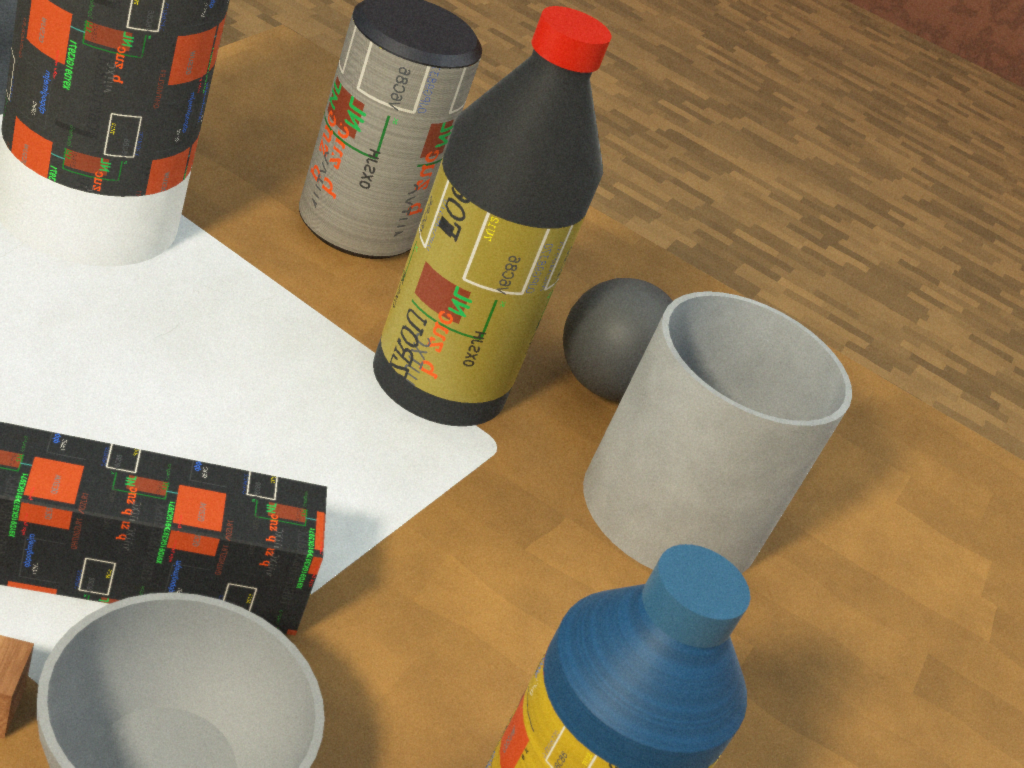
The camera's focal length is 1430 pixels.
Of the can at pixel <387, 125> and the bottle at pixel <638, 674>, nearest the camera position is the bottle.
Ranking the point at <953, 266> and the point at <253, 582> by depth, the farther comes out as the point at <953, 266>.
The camera is separated from the mug at pixel <708, 441> by 0.591 m.
Out of the point at <656, 237> and the point at <631, 576>, closest to the camera is the point at <631, 576>.
The point at <91, 162> has a depth from the camera of 0.633 m.
The estimated depth of the point at <810, 397> from the camera is 0.645 m.
The bottle at pixel <638, 674> and the point at <631, 576> are 0.198 m apart.
